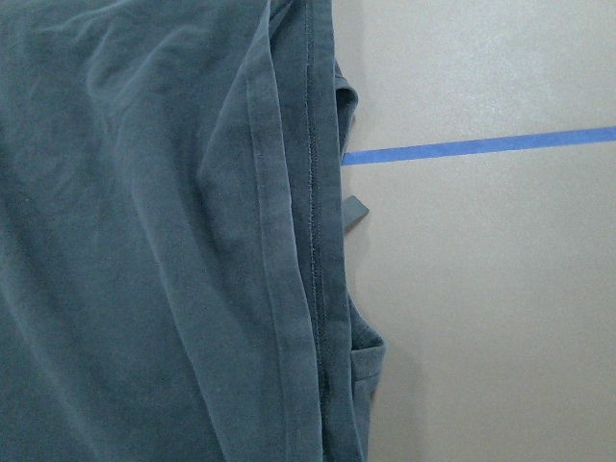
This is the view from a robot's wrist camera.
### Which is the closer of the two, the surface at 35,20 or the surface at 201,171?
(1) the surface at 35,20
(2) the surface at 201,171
(2)

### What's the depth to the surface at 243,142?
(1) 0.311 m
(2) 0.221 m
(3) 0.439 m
(1)

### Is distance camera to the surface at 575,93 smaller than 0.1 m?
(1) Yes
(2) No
(2)

